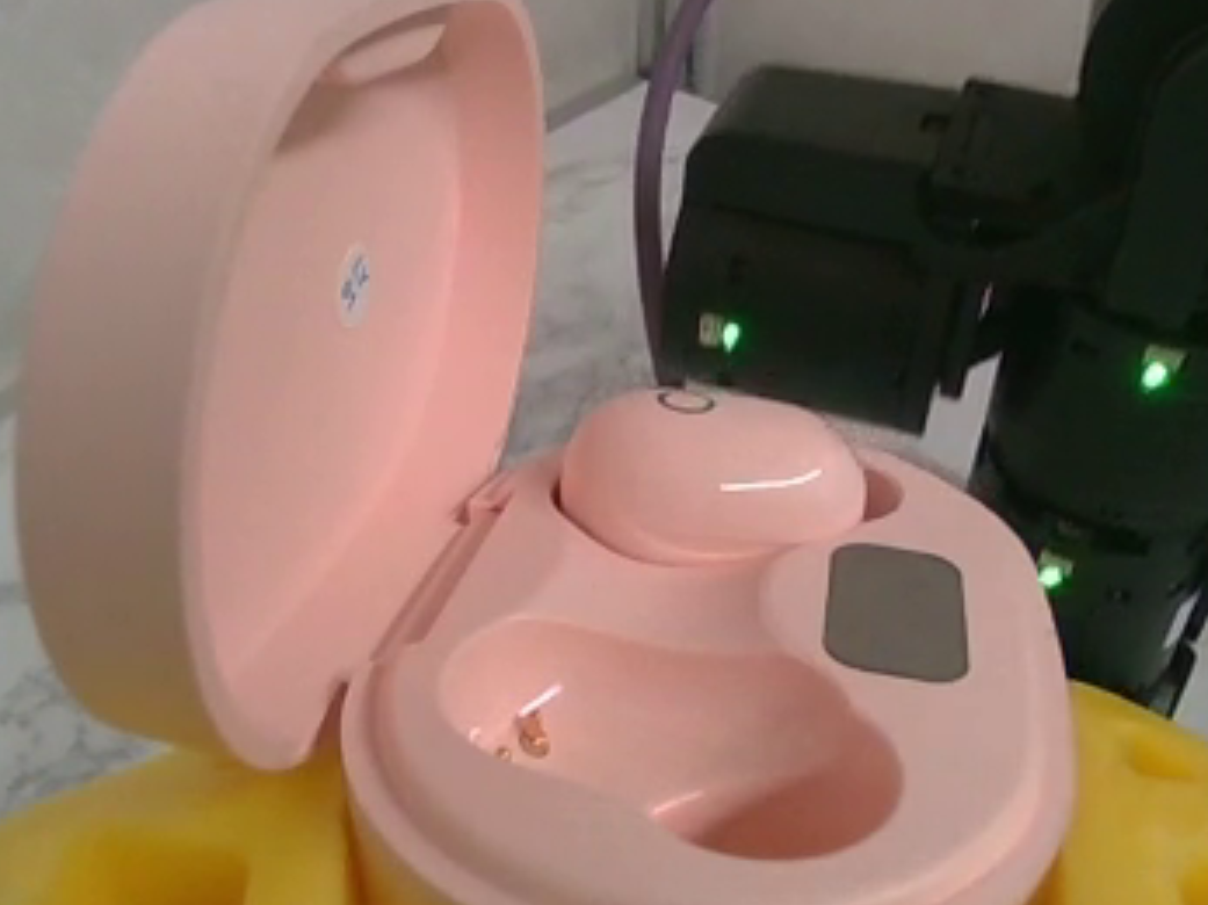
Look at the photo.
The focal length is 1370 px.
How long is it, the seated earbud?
0.021m
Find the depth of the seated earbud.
0.093m
